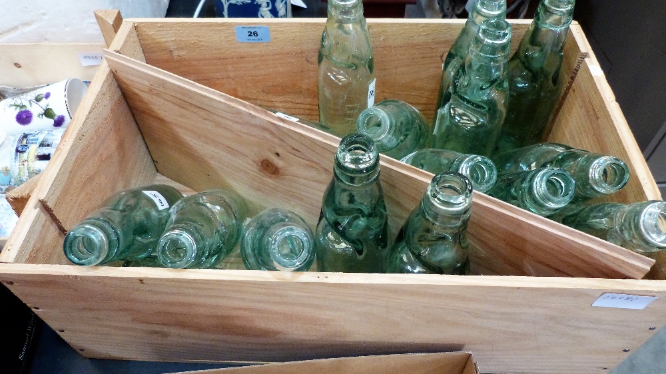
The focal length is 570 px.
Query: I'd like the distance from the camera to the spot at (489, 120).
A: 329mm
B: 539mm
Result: B: 539mm
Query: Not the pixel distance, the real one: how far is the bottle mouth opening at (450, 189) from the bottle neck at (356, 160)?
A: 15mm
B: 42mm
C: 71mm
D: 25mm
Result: C: 71mm
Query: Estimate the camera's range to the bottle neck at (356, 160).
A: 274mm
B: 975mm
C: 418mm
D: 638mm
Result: C: 418mm
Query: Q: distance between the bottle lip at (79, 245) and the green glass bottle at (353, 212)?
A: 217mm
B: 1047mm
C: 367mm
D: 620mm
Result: A: 217mm
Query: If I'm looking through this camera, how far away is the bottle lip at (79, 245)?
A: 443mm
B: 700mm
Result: A: 443mm
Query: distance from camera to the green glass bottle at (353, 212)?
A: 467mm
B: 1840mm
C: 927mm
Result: A: 467mm
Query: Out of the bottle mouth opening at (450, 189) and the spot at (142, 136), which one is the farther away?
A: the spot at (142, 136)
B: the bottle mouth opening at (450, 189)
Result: A: the spot at (142, 136)
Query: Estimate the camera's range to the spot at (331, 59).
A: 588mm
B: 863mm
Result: A: 588mm
